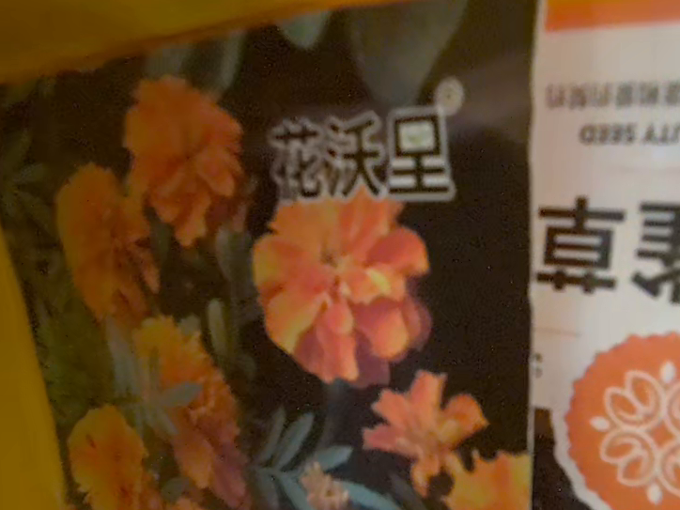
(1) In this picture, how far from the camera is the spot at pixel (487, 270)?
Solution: 0.075 m
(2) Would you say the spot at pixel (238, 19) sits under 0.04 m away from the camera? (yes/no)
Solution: no
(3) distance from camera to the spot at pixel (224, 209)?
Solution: 0.096 m
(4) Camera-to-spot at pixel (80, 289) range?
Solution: 0.127 m
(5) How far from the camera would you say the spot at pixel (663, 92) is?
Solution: 0.064 m
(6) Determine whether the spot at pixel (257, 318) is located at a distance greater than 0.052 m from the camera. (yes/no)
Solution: yes
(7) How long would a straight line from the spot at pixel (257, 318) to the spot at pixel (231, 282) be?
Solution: 0.007 m
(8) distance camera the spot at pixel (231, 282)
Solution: 0.097 m
